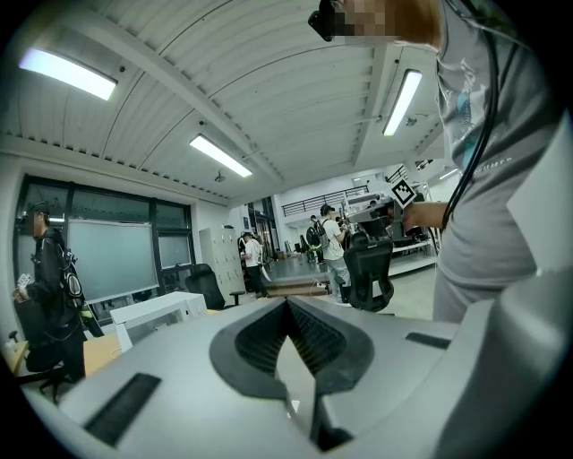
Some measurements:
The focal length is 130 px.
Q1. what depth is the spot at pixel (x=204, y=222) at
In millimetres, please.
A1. Approx. 3202 millimetres.

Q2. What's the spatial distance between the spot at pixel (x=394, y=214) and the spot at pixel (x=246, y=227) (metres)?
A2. Approx. 4.610 metres.

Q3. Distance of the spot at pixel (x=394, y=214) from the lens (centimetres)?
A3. Approx. 28.4 centimetres.

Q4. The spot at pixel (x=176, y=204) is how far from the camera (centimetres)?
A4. Approx. 284.4 centimetres.

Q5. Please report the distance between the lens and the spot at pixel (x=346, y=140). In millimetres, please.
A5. Approx. 2318 millimetres.

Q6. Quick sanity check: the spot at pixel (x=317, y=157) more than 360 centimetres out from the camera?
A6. No.

